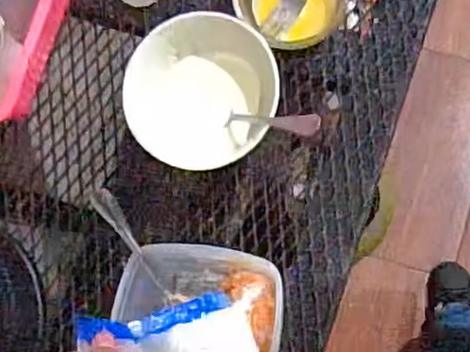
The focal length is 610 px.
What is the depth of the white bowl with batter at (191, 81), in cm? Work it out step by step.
Edges: (200, 11), (200, 171)
Real size ≈ 16.5 cm
Size in the image = 171 - 11 = 160 px
Distance = focal length · real size / size in the image = 610 · 16.5 / 160 = 62.9 cm
